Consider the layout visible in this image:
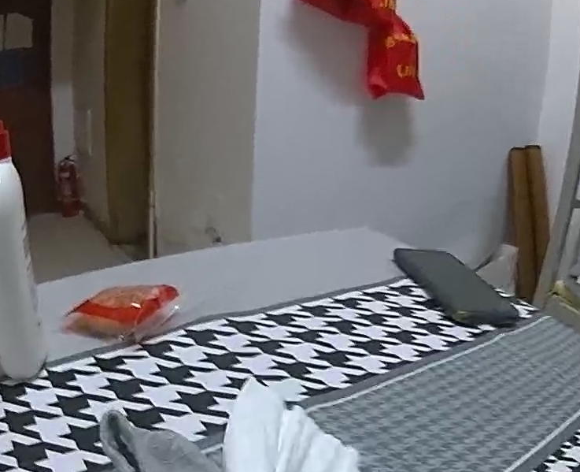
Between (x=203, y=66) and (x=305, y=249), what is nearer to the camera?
(x=305, y=249)

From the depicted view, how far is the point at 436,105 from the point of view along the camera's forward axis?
5.781ft

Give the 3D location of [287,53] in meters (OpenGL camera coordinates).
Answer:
(0.001, 0.545, -1.365)

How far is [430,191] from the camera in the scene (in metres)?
1.881

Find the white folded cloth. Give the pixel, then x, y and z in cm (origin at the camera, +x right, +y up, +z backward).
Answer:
(306, 470), at (0.6, -7.2, -13.8)

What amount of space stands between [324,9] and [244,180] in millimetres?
588

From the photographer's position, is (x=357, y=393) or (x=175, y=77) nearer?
(x=357, y=393)

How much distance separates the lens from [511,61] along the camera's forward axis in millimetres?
1959

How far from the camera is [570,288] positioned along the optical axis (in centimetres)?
133.3

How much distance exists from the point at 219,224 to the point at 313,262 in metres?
1.152

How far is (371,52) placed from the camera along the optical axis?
149.6 centimetres

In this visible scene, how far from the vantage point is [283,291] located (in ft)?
1.456

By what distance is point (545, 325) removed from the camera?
43.4 cm

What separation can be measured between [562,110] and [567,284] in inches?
47.99

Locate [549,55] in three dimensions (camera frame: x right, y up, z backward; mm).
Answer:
(1302, 1019, -2125)

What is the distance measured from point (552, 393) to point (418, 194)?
5.179 ft

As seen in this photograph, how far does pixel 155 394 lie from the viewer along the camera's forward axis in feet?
0.929

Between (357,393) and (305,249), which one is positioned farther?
(305,249)
